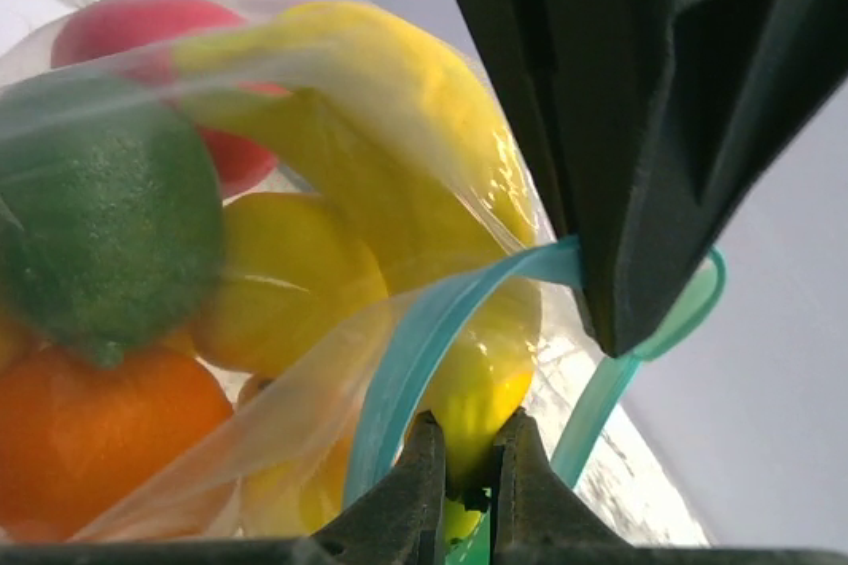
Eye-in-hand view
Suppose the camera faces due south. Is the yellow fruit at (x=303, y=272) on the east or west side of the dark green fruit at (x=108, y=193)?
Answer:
west
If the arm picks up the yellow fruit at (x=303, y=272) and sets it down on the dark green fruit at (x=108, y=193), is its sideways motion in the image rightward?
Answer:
no
